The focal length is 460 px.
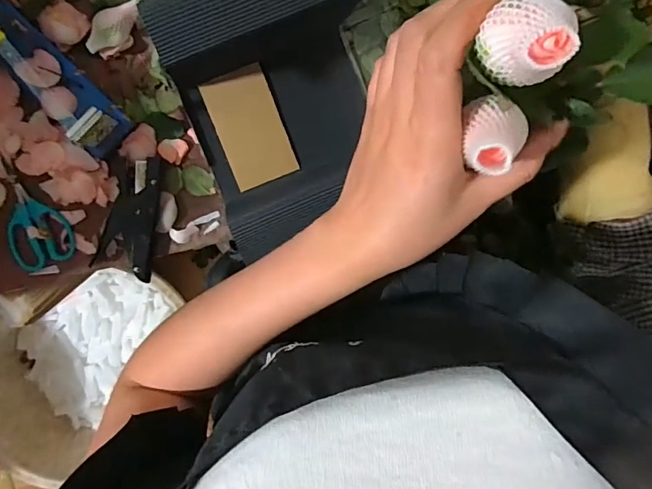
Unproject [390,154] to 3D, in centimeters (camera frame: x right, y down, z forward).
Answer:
(3.2, -4.7, 23.4)

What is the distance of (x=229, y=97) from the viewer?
20.96 inches

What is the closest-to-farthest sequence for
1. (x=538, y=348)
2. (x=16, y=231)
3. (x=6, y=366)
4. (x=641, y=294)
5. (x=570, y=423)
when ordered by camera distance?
1. (x=570, y=423)
2. (x=538, y=348)
3. (x=641, y=294)
4. (x=16, y=231)
5. (x=6, y=366)

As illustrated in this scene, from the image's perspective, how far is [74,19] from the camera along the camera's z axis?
0.503 metres

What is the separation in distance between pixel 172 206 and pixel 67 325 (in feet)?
2.621

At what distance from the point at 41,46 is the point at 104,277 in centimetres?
80.3

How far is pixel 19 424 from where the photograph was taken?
1.118 m

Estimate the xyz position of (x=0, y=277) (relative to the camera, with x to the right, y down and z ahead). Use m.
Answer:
(-0.414, 0.042, 0.541)

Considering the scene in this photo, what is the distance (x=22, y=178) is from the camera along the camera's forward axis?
1.718 ft

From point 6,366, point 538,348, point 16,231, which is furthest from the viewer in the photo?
point 6,366

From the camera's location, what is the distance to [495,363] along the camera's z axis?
224 millimetres

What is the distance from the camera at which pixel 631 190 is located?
35.9cm

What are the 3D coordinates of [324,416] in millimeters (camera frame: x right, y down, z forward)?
(-2, 81, 224)

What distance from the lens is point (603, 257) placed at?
370 mm

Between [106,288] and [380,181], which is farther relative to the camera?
[106,288]

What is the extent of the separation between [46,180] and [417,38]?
49.7cm

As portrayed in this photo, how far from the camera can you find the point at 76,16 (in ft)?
1.651

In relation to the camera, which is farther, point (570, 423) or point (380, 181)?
point (380, 181)

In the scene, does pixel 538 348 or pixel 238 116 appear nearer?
pixel 538 348

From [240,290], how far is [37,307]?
26.12 inches

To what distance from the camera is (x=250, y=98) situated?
538mm

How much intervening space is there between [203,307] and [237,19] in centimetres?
25.5

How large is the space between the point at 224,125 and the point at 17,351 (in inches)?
39.30
